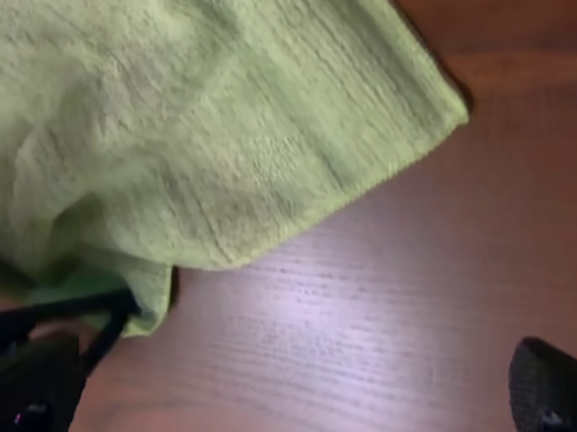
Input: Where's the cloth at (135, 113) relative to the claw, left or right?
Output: To reach the cloth at (135, 113), the hand has to go left.
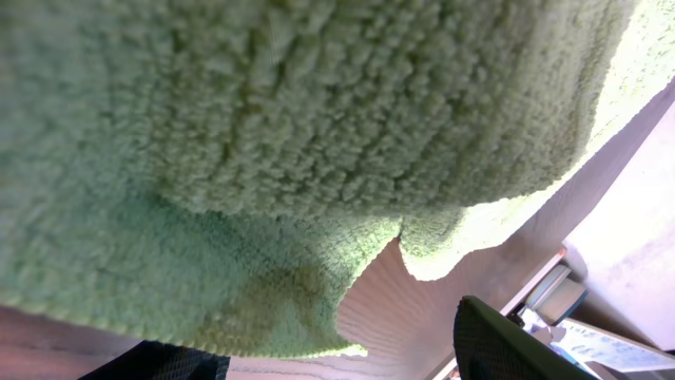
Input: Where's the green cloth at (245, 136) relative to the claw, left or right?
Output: To reach the green cloth at (245, 136), the hand has to go left.
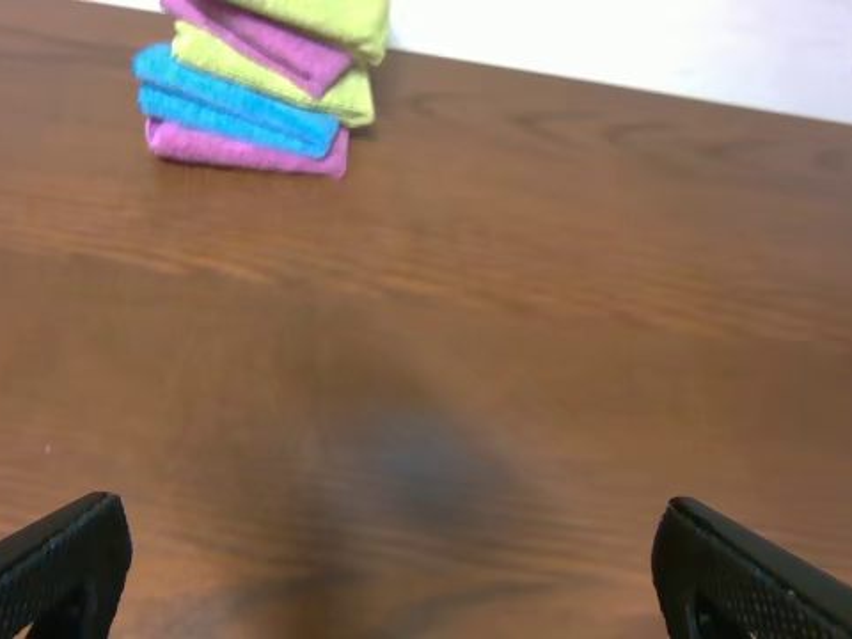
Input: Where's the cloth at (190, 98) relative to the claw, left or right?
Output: To reach the cloth at (190, 98), the hand has to go left.
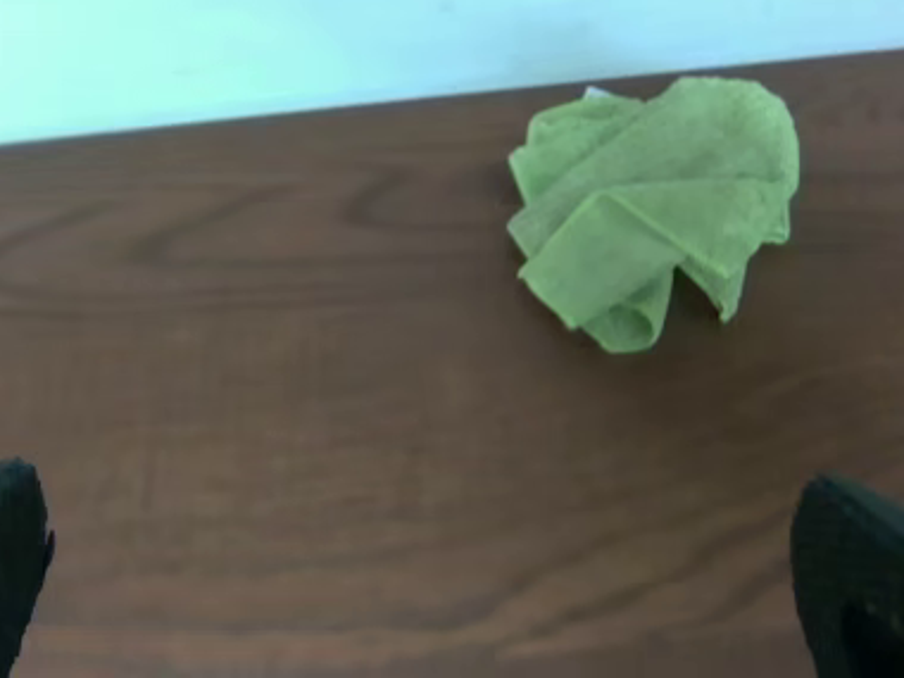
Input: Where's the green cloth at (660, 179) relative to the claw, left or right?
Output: To reach the green cloth at (660, 179), the hand has to go right.
